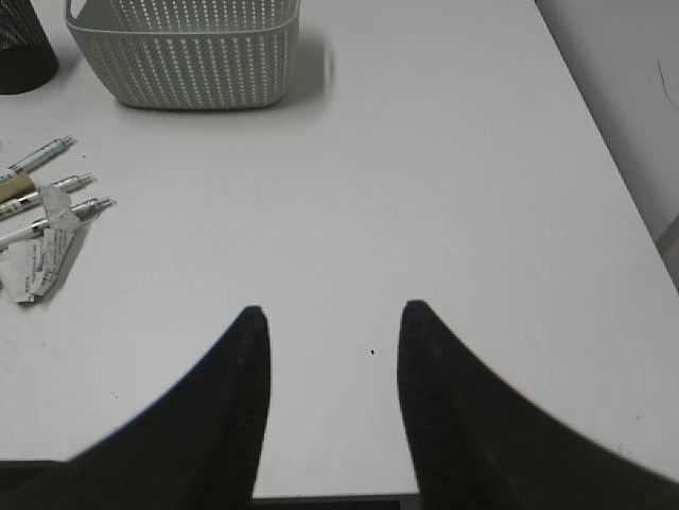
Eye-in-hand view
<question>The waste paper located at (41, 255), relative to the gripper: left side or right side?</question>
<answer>left</answer>
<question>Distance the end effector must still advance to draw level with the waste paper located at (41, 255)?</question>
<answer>0.266 meters</answer>
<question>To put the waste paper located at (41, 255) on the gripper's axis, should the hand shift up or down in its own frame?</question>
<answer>down</answer>
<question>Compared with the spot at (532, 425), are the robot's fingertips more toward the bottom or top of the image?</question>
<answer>top</answer>
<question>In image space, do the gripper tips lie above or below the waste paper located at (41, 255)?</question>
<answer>below</answer>
